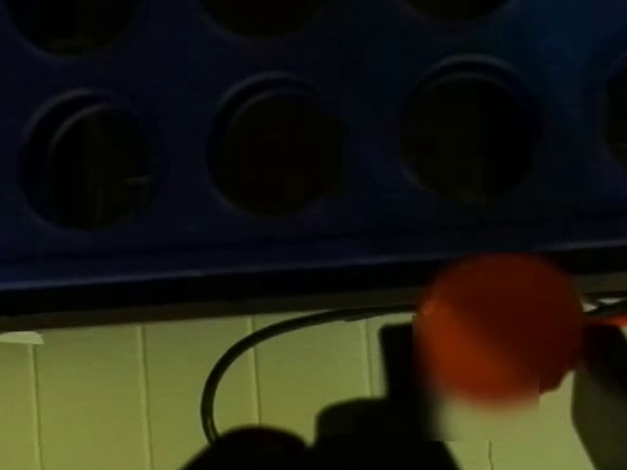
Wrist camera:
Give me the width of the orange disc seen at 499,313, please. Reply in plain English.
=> The orange disc seen at 499,313: about 29 mm.
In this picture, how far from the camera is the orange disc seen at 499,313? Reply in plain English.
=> Roughly 152 mm from the viewpoint.
